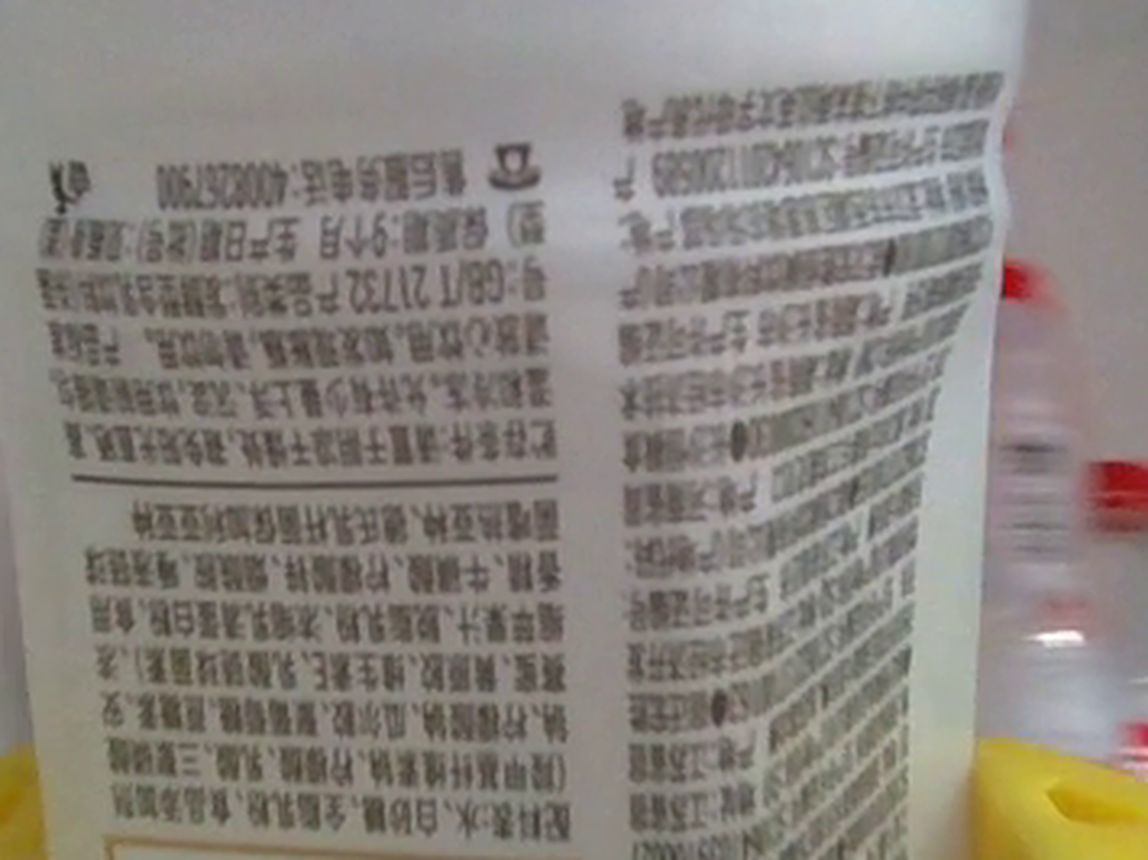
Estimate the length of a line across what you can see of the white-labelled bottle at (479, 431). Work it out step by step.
Physical size ≈ 5.6 cm
Edge pixels: (8, 431), (981, 431)
Apparent size = 981 − 8 = 973 px
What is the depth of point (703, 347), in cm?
6.1
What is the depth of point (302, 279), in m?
0.060
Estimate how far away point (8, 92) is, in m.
0.063
